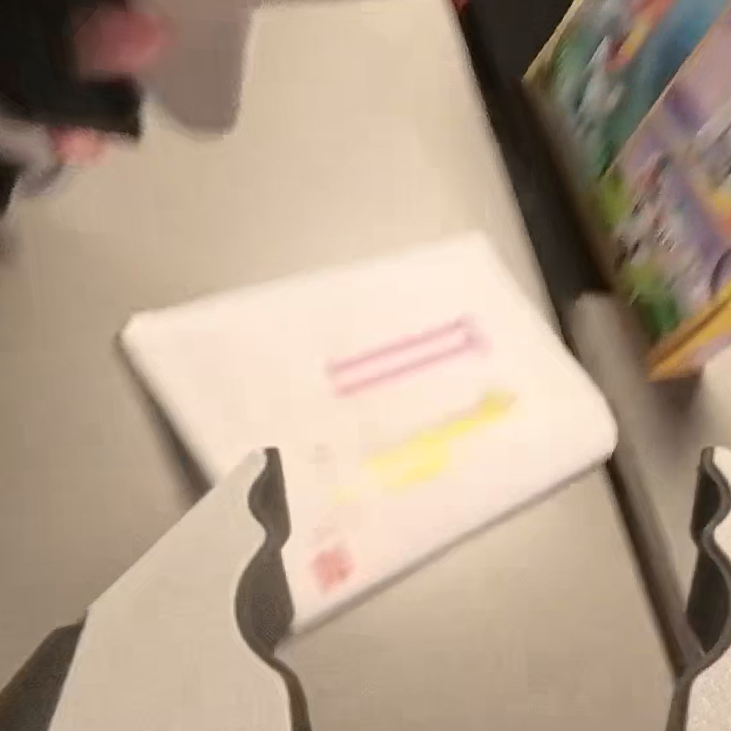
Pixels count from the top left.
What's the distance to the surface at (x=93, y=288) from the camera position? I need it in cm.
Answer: 29.4 centimeters
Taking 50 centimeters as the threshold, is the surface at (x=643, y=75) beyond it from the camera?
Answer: no
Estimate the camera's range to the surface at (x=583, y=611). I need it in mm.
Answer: 283 millimeters
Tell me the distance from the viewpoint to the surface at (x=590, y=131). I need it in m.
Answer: 0.400 meters
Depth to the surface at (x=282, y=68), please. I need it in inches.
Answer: 15.2 inches
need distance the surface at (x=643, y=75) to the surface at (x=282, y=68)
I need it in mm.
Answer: 171 millimeters
